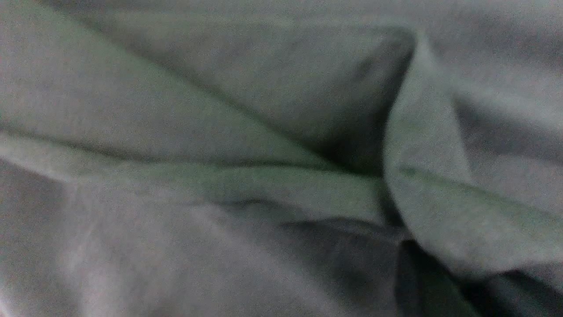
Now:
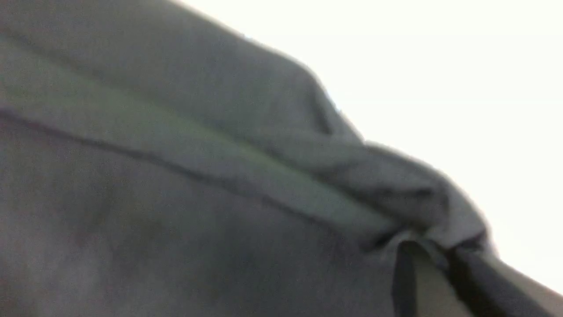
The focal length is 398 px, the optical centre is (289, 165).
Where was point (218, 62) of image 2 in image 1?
out of view
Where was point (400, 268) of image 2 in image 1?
on the gripper
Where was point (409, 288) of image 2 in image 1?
on the gripper
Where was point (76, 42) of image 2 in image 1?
out of view
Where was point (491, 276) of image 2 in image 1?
on the gripper
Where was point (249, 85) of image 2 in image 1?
out of view
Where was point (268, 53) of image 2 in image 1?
out of view
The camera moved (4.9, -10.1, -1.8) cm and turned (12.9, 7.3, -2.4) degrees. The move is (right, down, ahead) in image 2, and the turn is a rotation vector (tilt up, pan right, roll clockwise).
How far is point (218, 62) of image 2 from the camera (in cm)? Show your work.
In image 1: out of view, so can't triangulate
Estimated depth ≈ 17.4 cm
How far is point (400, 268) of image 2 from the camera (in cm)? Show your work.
In image 1: it moves with the camera, so can't triangulate
Estimated depth ≈ 9.9 cm
